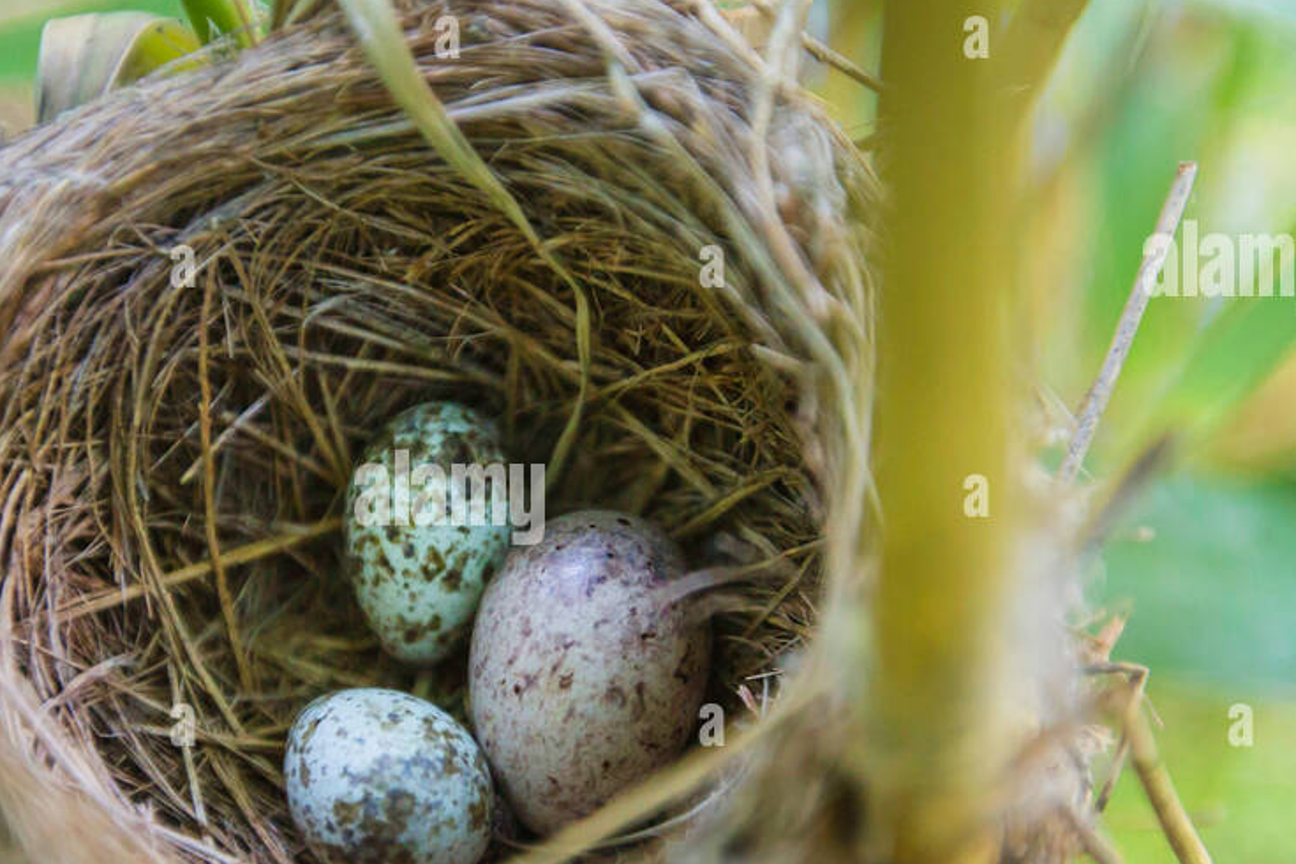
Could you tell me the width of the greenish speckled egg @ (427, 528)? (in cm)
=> 1.3 cm
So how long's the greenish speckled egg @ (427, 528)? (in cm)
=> 2.0 cm
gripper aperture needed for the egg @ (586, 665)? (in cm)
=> 1.7 cm
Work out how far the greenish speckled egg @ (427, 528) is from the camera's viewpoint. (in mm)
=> 134 mm
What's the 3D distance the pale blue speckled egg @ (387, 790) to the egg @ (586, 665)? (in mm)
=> 17 mm
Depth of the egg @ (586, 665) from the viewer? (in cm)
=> 12.6 cm
